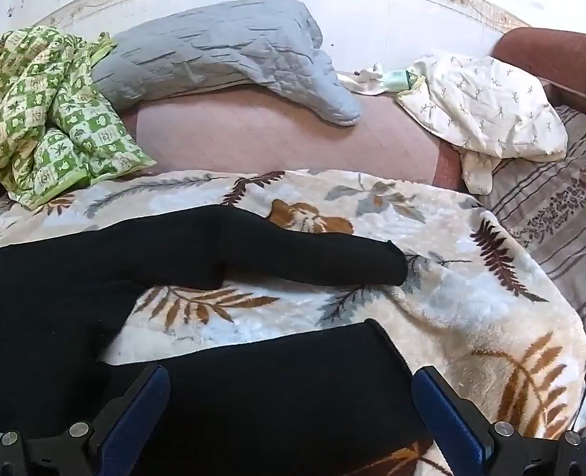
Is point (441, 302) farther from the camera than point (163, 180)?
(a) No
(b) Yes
a

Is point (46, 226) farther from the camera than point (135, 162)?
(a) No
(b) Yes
a

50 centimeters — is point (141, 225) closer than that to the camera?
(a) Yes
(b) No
a

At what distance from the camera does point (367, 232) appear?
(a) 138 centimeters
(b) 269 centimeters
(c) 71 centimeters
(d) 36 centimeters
d

